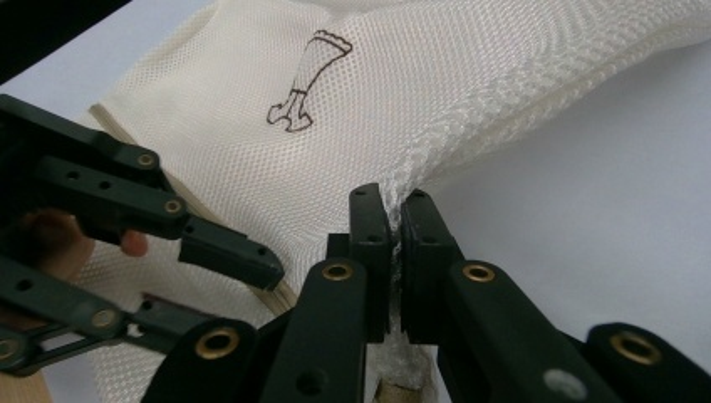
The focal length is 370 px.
1. Please estimate how far the bag at (468, 108) lies from the point at (352, 86). Give it in cm. Round it. Spell it out.
Thirteen centimetres
